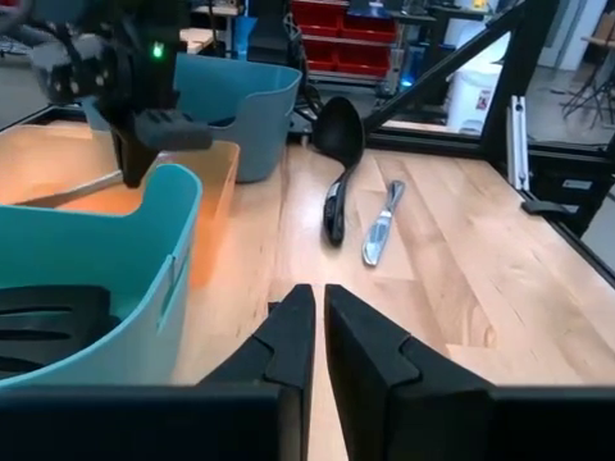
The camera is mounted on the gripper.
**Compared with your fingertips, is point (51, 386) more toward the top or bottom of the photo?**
bottom

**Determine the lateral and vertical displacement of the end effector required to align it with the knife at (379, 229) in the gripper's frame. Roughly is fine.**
92 millimeters right, 91 millimeters down

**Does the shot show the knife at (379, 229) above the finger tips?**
yes

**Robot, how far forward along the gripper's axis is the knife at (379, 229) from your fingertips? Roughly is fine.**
324 millimeters

